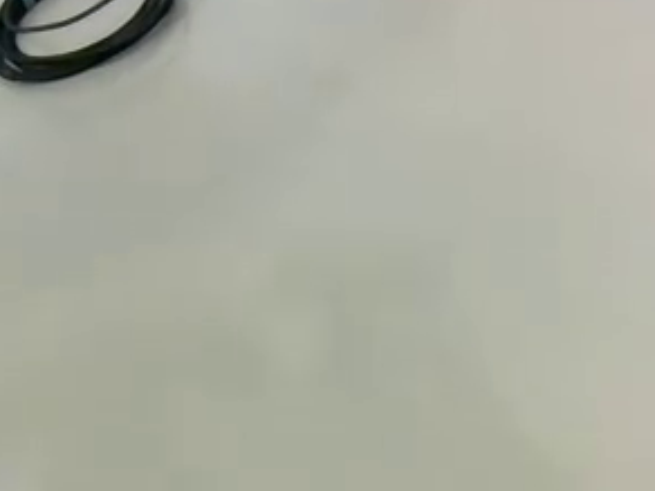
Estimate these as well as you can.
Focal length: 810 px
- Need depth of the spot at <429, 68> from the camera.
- Depth: 48.3 centimeters.
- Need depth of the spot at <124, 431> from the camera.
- Depth: 36.1 centimeters.
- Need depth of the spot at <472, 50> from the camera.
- Depth: 48.8 centimeters.
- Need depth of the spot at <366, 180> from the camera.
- Depth: 43.4 centimeters.
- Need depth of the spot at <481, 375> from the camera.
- Depth: 35.2 centimeters.
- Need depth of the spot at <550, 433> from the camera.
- Depth: 33.0 centimeters.
